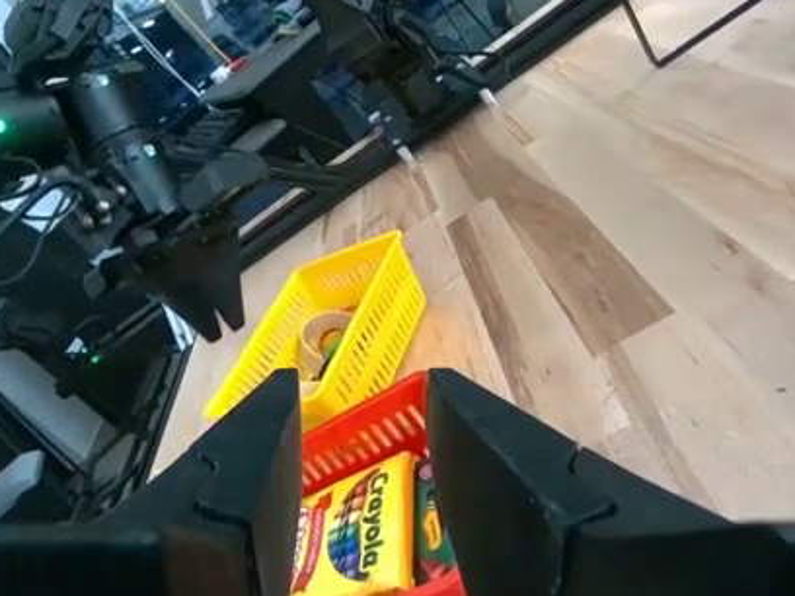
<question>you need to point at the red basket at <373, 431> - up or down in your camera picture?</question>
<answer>down</answer>
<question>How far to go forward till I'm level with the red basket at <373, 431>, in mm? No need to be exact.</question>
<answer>169</answer>
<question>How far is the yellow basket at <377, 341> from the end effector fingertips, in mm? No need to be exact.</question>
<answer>288</answer>
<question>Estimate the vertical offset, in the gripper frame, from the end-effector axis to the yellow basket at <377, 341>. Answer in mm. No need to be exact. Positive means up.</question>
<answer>-116</answer>
